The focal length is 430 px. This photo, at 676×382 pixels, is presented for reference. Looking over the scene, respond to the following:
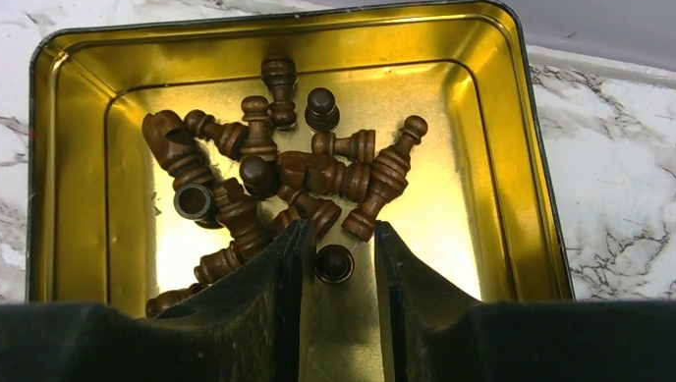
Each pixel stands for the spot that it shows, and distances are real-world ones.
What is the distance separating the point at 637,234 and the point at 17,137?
286 millimetres

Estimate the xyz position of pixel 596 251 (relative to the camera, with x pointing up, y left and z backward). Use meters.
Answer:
(-0.028, -0.119, -0.190)

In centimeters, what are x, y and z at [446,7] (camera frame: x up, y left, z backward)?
(6.9, -4.1, -15.6)

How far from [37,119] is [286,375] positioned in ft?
0.390

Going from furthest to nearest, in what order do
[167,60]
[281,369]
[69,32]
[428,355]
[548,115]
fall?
1. [548,115]
2. [167,60]
3. [69,32]
4. [281,369]
5. [428,355]

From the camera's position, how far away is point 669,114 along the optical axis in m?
0.202

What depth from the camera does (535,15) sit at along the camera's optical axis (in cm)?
20.3

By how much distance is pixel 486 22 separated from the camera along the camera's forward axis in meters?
0.157

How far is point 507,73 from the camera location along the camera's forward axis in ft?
0.522

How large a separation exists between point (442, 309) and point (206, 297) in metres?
0.044

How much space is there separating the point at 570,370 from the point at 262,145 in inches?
6.14

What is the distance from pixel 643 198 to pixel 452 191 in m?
0.093

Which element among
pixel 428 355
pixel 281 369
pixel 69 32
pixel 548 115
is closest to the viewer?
pixel 428 355

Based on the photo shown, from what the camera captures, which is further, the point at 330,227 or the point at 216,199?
the point at 330,227

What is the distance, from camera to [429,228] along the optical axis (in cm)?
18.8

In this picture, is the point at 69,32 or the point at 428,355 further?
the point at 69,32

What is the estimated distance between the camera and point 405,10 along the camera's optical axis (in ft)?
0.517

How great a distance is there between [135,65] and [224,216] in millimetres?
72

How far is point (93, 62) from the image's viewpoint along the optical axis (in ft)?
0.529

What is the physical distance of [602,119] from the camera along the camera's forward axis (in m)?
0.201

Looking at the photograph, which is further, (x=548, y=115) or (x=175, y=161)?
(x=548, y=115)

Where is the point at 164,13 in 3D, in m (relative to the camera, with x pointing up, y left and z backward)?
(0.086, 0.084, -0.207)

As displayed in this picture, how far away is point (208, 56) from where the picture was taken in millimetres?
173
